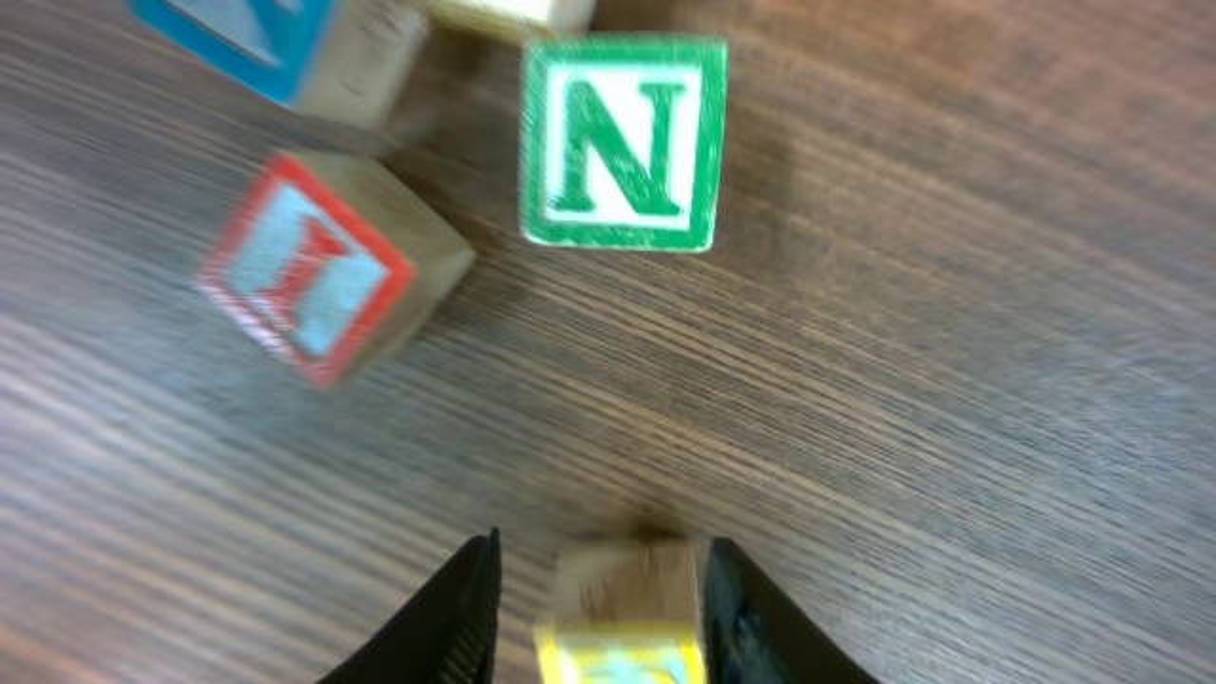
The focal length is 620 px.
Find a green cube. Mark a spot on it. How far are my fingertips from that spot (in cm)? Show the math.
Where the fingertips would meet: pixel (600, 566), depth ≈ 9.5 cm
Green cube: pixel (622, 92), depth ≈ 8.9 cm
Forward = object depth - fingertip depth = 8.9 - 9.5 = -0.6 cm
Right of the fingertips ≈ 0.3 cm
Down from the fingertips ≈ -7.1 cm
Straight-line distance = sqrt(forward^2 + right^2 + down^2) = sqrt((-0.6)^2 + 0.3^2 + (-7.1)^2) = 7.1 cm
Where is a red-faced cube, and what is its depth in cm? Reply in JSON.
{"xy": [335, 265], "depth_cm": 10.2}
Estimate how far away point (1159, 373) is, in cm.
11.7
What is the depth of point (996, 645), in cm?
13.4
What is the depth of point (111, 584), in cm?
16.4
